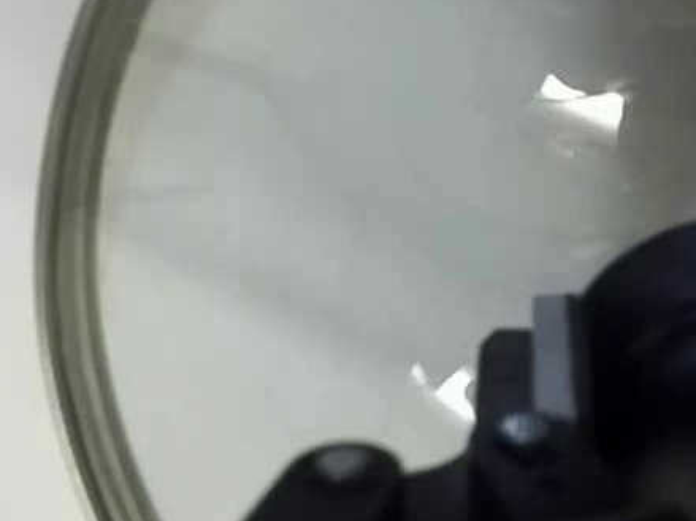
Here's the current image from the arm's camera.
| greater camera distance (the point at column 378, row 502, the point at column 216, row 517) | The point at column 216, row 517. |
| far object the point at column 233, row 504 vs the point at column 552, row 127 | The point at column 233, row 504. |
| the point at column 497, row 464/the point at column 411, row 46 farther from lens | The point at column 411, row 46. |
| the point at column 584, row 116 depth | 20.0 cm. |
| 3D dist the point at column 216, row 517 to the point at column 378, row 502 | 13.9 cm. |
